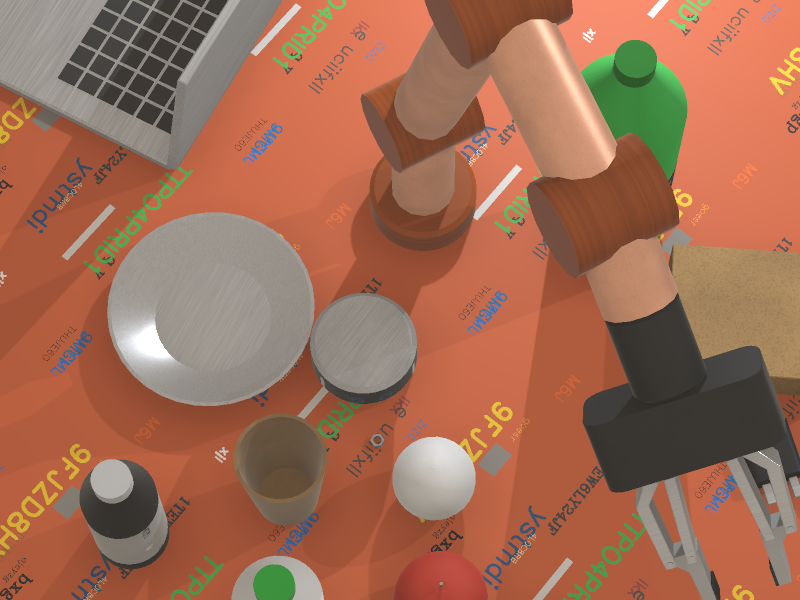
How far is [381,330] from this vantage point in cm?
202.0

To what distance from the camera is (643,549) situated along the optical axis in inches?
78.36

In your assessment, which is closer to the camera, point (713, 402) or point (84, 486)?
point (713, 402)

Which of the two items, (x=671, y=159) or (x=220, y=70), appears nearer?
(x=671, y=159)

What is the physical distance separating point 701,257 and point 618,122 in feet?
0.78

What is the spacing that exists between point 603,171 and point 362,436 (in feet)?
1.71

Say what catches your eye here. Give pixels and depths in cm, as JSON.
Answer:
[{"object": "plate", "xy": [210, 309], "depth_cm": 206.1}, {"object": "cup", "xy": [281, 466], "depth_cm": 200.9}]

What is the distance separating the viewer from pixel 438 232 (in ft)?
6.73

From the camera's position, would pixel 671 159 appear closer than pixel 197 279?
Yes

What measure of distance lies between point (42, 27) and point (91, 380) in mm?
315

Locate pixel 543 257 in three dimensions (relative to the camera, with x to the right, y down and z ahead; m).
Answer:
(0.117, -0.035, 2.079)

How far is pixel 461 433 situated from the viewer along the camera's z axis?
6.646ft

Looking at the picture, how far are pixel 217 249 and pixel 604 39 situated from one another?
375 mm

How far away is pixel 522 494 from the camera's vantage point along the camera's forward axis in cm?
200.7

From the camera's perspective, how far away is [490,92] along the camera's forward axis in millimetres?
2133

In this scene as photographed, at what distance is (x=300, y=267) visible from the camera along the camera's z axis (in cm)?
205.2

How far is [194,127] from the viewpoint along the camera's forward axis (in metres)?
2.07

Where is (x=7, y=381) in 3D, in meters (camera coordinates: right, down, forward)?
(-0.315, 0.065, 2.045)
